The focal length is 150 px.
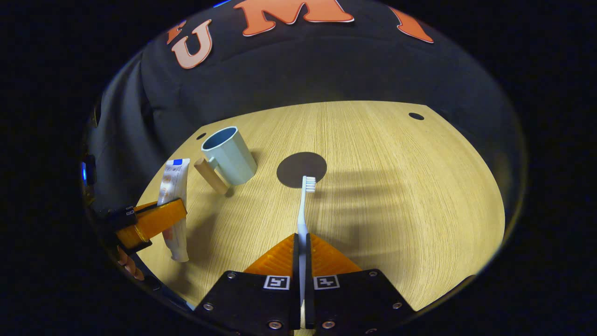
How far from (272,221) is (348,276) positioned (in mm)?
159

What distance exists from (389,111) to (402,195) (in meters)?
0.35

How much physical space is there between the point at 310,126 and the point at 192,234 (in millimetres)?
400

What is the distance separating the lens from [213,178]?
8.40 inches

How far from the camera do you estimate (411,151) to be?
0.793 feet

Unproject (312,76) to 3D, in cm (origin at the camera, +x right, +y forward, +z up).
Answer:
(4.5, 42.4, 38.8)

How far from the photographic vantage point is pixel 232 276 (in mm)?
61

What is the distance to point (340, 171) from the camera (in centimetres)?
24.8

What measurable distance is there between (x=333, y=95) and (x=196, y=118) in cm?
71.4

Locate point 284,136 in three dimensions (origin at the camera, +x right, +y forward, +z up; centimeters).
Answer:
(-4.0, 37.0, 10.8)

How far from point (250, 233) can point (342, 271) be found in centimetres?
16.1

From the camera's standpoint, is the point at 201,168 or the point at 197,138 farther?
the point at 197,138

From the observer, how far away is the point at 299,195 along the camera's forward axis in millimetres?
231

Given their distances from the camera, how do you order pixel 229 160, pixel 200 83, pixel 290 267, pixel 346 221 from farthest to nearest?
pixel 200 83 > pixel 229 160 > pixel 346 221 > pixel 290 267

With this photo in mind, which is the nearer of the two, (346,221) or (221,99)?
(346,221)

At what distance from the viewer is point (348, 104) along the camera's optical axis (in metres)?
0.45

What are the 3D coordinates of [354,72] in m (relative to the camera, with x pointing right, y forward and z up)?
(0.186, 0.375, 0.392)

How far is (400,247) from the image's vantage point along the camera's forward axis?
0.441ft

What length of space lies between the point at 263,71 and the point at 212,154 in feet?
1.46

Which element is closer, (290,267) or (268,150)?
(290,267)

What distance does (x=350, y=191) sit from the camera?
215 mm

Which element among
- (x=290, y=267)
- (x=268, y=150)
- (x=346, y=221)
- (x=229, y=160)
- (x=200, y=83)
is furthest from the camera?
(x=200, y=83)

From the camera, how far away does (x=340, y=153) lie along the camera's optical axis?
0.28m
